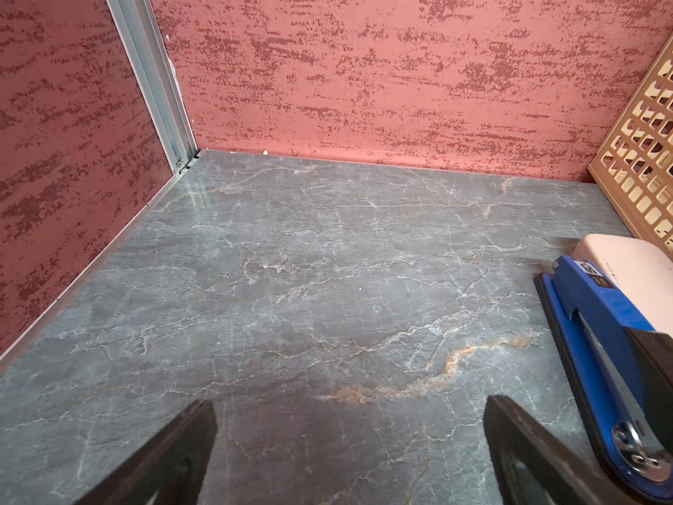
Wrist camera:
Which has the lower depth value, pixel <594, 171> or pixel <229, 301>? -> Closer: pixel <229, 301>
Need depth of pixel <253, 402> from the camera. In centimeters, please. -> Estimated at 18.6cm.
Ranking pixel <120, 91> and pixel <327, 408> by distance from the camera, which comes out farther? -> I'd go with pixel <120, 91>.
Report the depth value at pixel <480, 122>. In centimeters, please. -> About 38.3cm.
